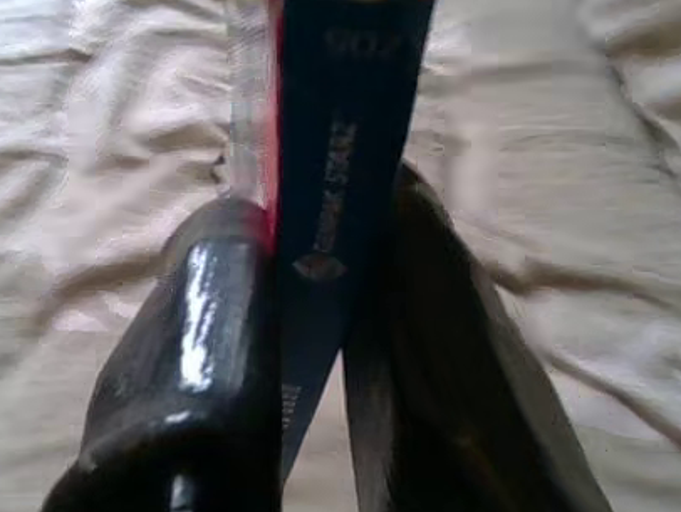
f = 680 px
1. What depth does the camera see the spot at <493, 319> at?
around 6.7 centimetres
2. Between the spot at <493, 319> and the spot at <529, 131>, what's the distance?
around 43.6 centimetres
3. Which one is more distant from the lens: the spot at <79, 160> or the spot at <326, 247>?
the spot at <79, 160>
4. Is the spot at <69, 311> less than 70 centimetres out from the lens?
yep
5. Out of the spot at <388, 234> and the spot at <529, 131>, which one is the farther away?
the spot at <529, 131>
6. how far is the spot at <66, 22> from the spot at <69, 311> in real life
around 33.0 centimetres
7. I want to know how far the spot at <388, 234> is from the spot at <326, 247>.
around 0.8 centimetres
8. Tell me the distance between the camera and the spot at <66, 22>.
around 58.6 centimetres
